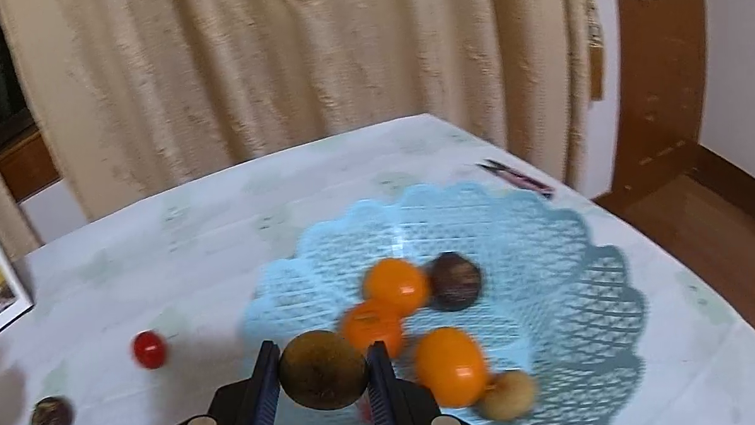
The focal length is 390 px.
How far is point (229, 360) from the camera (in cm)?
25.7
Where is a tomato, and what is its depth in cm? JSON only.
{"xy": [149, 348], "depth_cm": 25.7}
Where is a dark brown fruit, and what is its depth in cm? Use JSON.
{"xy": [52, 419], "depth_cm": 21.8}
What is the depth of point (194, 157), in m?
0.719
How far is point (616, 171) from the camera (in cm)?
116.7
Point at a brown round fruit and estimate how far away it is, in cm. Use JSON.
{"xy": [323, 371], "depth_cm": 10.9}
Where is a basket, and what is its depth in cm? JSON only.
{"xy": [577, 323], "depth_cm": 18.3}
